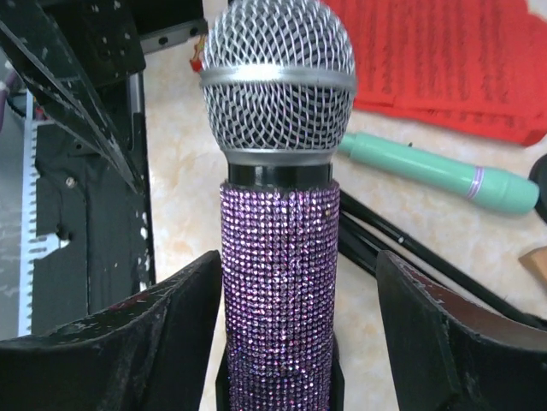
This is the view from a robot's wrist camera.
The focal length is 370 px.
> In this photo, which way should my eyes move to go from the mint-green microphone at 499,190 to the glittery purple microphone at 278,74, right or left?
left
> If every pixel's y is replaced by the image height minus y, which side of the mint-green microphone at 499,190 does the glittery purple microphone at 278,74 land on, left or right?
left
> If the glittery purple microphone at 278,74 and the mint-green microphone at 499,190 were towed in a line straight toward the camera, would the glittery purple microphone at 278,74 be in front?
yes
> Were both items moved onto the same ray from the camera without changing their distances, which would be the occluder, the glittery purple microphone at 278,74 or the mint-green microphone at 499,190?
the glittery purple microphone
